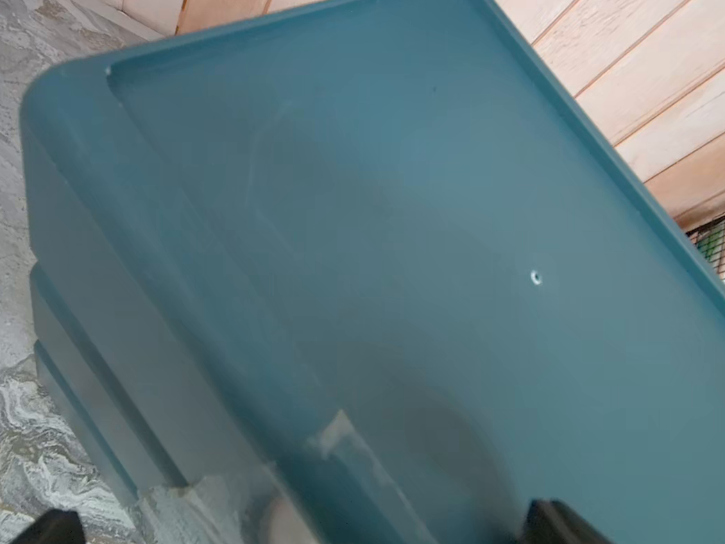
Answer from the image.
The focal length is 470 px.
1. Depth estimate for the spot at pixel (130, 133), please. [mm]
About 83 mm.
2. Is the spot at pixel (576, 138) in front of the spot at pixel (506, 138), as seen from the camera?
No.
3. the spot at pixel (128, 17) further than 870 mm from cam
No.
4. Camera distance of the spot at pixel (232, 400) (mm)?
About 81 mm.
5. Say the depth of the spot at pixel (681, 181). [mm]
About 527 mm.
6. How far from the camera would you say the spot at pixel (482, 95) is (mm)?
About 166 mm.
